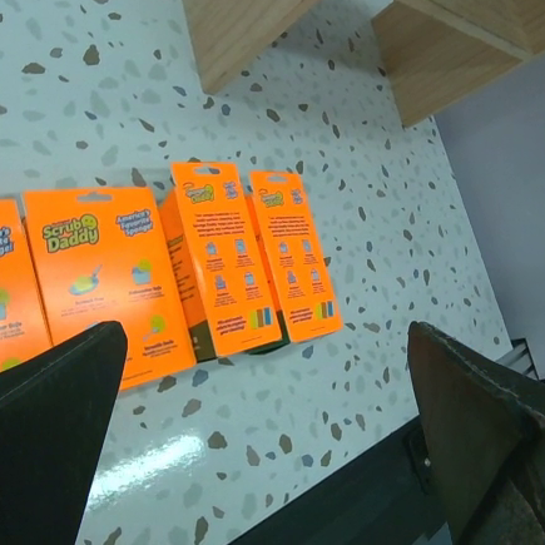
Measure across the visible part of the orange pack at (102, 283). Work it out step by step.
Physical span ≈ 9.7 cm
Edges: (43, 298), (171, 267)
Apparent span = √((171 − 43)² + (298 − 267)²) = 132 px
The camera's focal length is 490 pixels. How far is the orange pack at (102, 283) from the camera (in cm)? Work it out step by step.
Depth = focal length × physical span / apparent span = 490 × 9.7 / 132 = 36.0 cm
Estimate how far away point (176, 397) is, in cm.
41.2
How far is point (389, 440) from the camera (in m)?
0.564
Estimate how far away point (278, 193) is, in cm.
46.6
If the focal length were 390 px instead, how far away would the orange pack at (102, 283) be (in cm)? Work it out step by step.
Depth = focal length × physical span / apparent span = 390 × 9.7 / 132 = 28.7 cm
